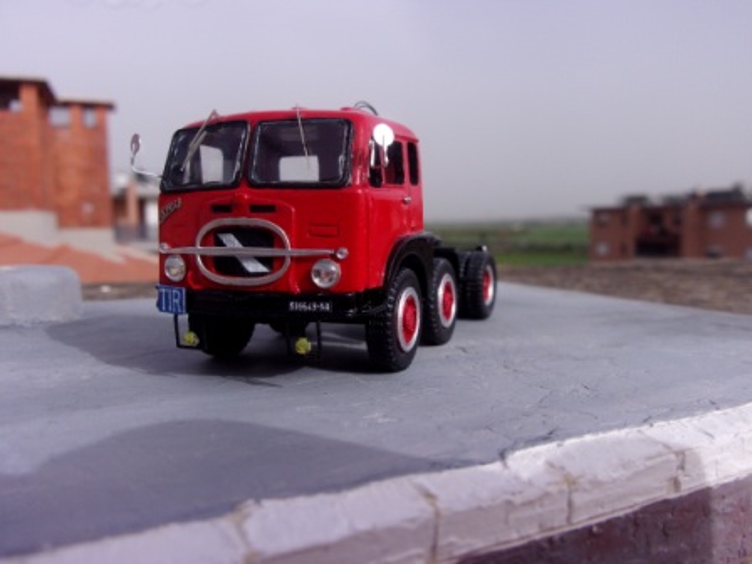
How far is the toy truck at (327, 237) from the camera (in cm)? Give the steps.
Edges: (160, 260), (494, 260)
Actual span ≈ 10.7 cm
Span in the image = 494 − 160 = 334 px
Focal length ≈ 610 px
Depth = focal length × actual span ÷ span in the image = 610 × 10.7 ÷ 334 = 19.5 cm
